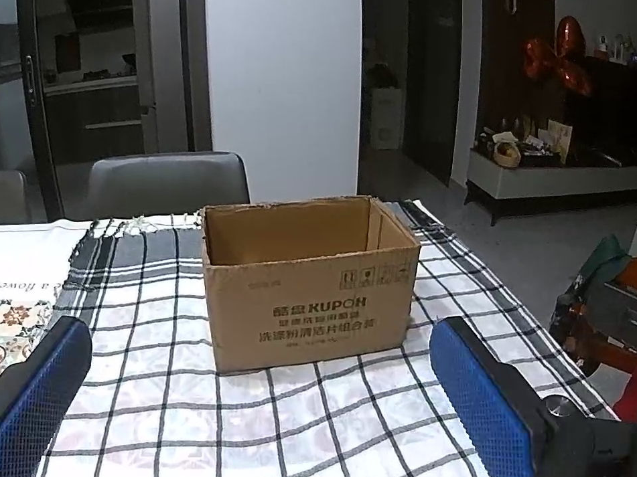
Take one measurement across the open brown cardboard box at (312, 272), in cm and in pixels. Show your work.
True size ≈ 20.7 cm
Edges: (306, 201), (320, 361)
Size in pixels = √((320 − 306)² + (361 − 201)²) = 161 px
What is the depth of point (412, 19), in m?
3.189
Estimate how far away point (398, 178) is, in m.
3.093
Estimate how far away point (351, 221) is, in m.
0.560
